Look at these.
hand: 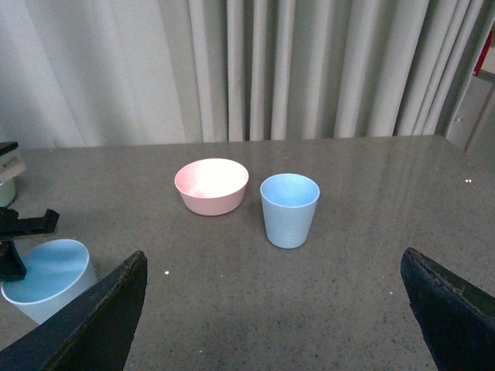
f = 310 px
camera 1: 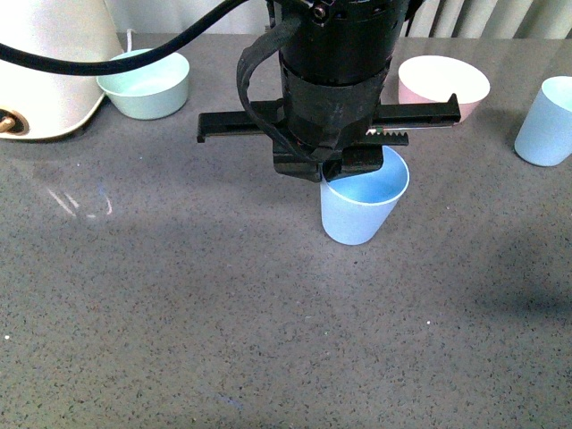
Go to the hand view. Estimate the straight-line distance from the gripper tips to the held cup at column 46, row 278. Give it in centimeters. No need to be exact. 33cm.
